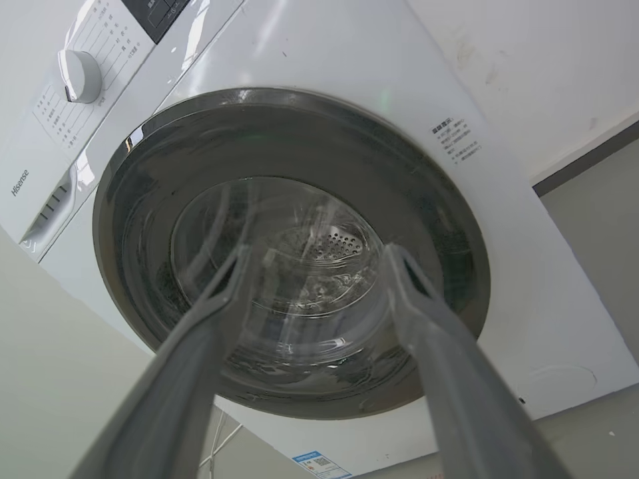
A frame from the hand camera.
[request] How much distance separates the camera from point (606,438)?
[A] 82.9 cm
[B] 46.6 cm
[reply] [B]
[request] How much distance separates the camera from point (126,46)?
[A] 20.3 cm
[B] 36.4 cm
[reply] [B]
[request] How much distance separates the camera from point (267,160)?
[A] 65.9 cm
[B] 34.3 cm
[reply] [B]
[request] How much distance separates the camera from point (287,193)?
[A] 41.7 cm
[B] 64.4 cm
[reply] [A]
